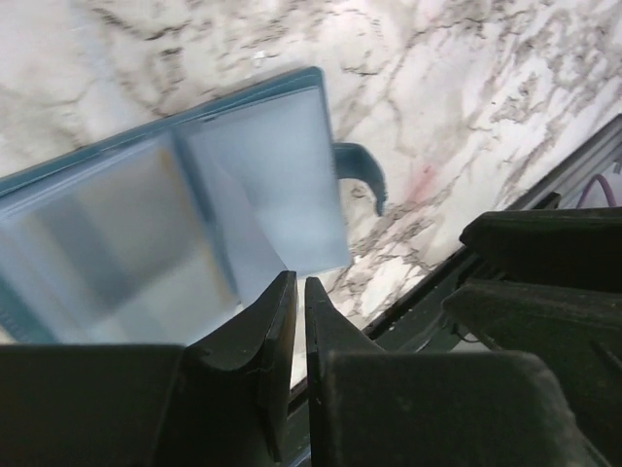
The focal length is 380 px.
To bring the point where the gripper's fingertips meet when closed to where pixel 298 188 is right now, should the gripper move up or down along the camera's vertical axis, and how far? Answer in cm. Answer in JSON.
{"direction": "up", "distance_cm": 4.0}

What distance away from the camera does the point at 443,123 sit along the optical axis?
10.46 inches

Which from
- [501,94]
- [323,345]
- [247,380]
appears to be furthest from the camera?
[501,94]

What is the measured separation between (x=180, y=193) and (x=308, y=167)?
54 millimetres

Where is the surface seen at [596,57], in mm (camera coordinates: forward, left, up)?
(389, -292, 186)

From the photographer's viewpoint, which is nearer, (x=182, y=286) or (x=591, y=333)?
(x=591, y=333)

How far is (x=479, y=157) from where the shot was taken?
0.32m

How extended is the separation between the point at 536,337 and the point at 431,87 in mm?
188

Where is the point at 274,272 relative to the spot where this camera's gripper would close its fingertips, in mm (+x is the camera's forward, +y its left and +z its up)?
(32, 12, 2)

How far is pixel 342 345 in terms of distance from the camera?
0.08m

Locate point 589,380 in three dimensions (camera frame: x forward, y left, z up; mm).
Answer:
(100, -73, -38)

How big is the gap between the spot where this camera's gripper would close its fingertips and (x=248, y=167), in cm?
5.1

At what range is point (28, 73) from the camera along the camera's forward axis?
0.386 feet

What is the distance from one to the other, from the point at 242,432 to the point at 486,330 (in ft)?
0.25

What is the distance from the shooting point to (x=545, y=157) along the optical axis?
0.41m

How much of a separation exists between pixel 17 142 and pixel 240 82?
8.4cm

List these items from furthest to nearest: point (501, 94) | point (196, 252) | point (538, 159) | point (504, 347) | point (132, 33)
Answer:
point (538, 159)
point (501, 94)
point (196, 252)
point (132, 33)
point (504, 347)

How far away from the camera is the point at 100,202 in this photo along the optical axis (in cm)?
13.0

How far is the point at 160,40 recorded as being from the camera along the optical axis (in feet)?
0.45

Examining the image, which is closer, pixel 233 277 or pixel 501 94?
pixel 233 277

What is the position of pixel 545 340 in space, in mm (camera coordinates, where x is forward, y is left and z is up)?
(99, -61, -27)

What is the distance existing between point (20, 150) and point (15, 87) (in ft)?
0.06

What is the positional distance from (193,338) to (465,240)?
0.443 ft

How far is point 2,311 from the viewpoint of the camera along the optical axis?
0.13 metres

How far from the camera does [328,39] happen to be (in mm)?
180

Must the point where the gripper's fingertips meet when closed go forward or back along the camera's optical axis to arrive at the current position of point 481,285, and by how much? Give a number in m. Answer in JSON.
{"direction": "back", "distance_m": 0.044}

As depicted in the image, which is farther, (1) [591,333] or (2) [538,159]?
(2) [538,159]
